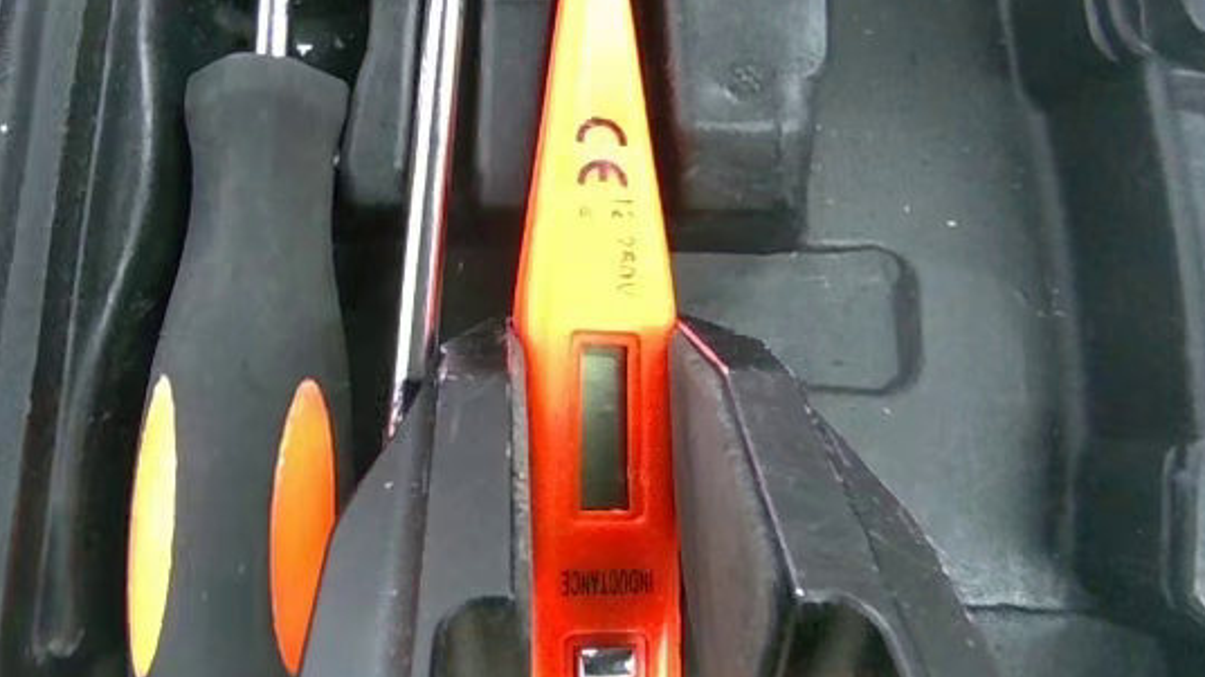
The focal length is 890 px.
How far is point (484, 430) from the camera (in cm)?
7.6
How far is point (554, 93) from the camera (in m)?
0.101
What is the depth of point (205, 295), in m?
0.099
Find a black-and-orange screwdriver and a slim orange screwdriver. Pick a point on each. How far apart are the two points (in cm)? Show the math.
Black-and-orange screwdriver: at (241, 477), depth ≈ 9.4 cm
Slim orange screwdriver: at (596, 289), depth ≈ 9.4 cm
Offset across the image ≈ 4.3 cm
Depth offset = 9.4 - 9.4 = 0.0 cm
Distance = √(offset across the image² + depth offset²) = √(4.3² + 0.0²) = 4.3 cm
